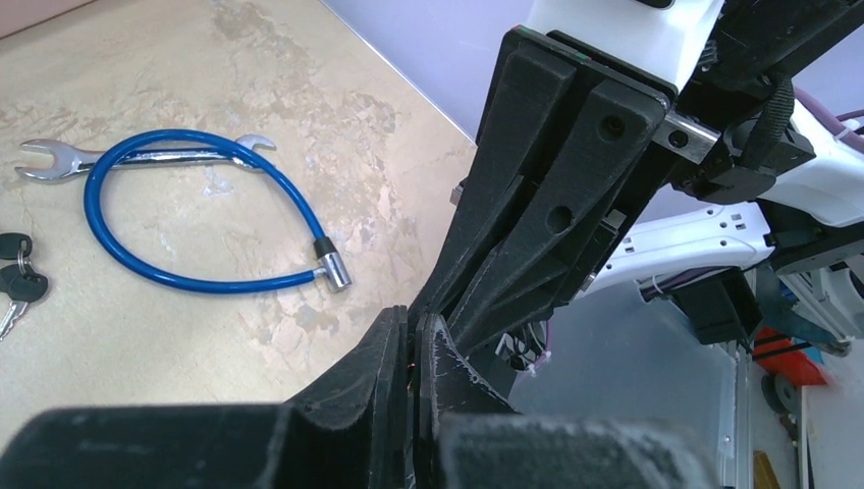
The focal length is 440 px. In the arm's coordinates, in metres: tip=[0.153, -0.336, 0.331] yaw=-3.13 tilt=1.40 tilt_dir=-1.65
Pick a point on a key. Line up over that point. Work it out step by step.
Key: pixel (16, 241)
Where the gripper would land: (258, 435)
Error right in the image ≈ -0.214 m
Error up in the image ≈ 0.125 m
Image right, in the arm's axes = (cos(yaw), sin(yaw)) = (cos(-3.13), sin(-3.13)) = (-1.000, -0.012)
Image up, in the arm's axes = (-sin(yaw), cos(yaw)) = (0.012, -1.000)
Move = error right * image right + error up * image up = -0.214 * (-1.000, -0.012) + 0.125 * (0.012, -1.000) = (0.215, -0.122) m
Goal = tip + move = (0.153, -0.336) + (0.215, -0.122) = (0.368, -0.458) m
Distance to move = sqrt(0.215^2 + (-0.122)^2) = 0.247 m
Lined up already (within 0.02 m)? 0.247 >= 0.02, so no
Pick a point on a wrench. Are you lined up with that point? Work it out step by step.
Wrench: pixel (76, 160)
Where the gripper would land: (258, 435)
Error right in the image ≈ -0.208 m
Error up in the image ≈ 0.218 m
Image right, in the arm's axes = (cos(yaw), sin(yaw)) = (cos(-3.13), sin(-3.13)) = (-1.000, -0.012)
Image up, in the arm's axes = (-sin(yaw), cos(yaw)) = (0.012, -1.000)
Move = error right * image right + error up * image up = -0.208 * (-1.000, -0.012) + 0.218 * (0.012, -1.000) = (0.211, -0.216) m
Goal = tip + move = (0.153, -0.336) + (0.211, -0.216) = (0.364, -0.552) m
Distance to move = sqrt(0.211^2 + (-0.216)^2) = 0.302 m
Lined up (within 0.02 m)? 0.302 >= 0.02, so no
